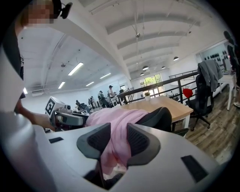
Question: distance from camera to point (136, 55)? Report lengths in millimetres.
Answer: 4115 millimetres

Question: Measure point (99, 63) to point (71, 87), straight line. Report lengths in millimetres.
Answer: 3935 millimetres

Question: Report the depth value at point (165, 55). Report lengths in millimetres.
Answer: 4307 millimetres

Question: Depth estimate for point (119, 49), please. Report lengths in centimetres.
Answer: 310.7 centimetres

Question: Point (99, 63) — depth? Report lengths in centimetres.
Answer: 413.9 centimetres

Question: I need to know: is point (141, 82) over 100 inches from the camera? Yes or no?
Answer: Yes

